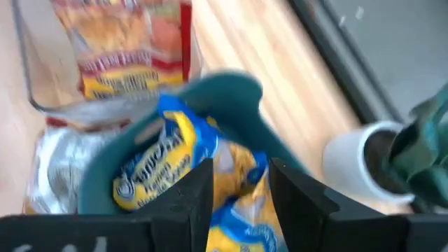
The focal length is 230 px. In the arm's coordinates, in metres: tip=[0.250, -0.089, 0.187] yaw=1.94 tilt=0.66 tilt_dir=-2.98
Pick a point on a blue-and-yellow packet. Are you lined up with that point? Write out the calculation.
Blue-and-yellow packet: at (161, 164)
Going straight down, the gripper lands at: (206, 184)
Error right in the picture ≈ -0.048 m
Error up in the picture ≈ 0.011 m
Picture right, in the arm's axes = (cos(yaw), sin(yaw)) = (cos(1.94), sin(1.94)) = (-0.361, 0.933)
Picture up, in the arm's axes = (-sin(yaw), cos(yaw)) = (-0.933, -0.361)
Move = error right × picture right + error up × picture up = -0.048 × (-0.361, 0.933) + 0.011 × (-0.933, -0.361) = (0.007, -0.049) m
Target = tip + move = (0.250, -0.089) + (0.007, -0.049) = (0.257, -0.138) m
Distance to move = √(0.007² + (-0.049)²) = 0.049 m
Lined up (within 0.02 m)? 0.049 ≥ 0.02, so no
